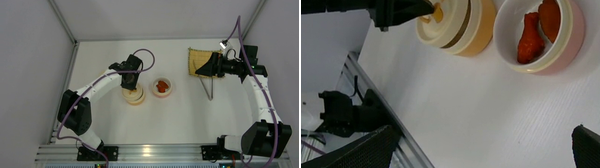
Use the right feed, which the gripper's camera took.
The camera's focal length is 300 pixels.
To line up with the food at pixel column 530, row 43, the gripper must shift right.
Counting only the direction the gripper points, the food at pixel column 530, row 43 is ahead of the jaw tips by 21.5 centimetres.
